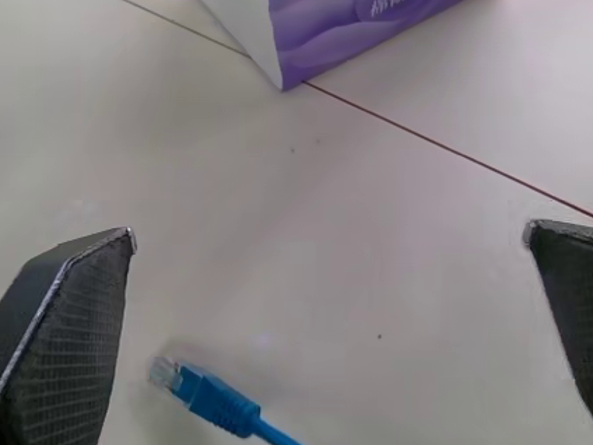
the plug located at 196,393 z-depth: 0.165m
